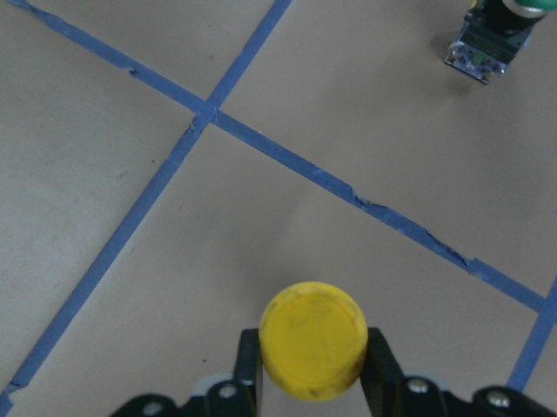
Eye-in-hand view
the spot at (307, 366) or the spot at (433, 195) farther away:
The spot at (433, 195).
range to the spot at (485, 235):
242 millimeters.
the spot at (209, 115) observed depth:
260 millimeters.
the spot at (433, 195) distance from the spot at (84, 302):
218 millimeters.
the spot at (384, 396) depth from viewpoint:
119 millimeters.
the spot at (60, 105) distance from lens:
263 millimeters.
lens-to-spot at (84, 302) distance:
238 millimeters.
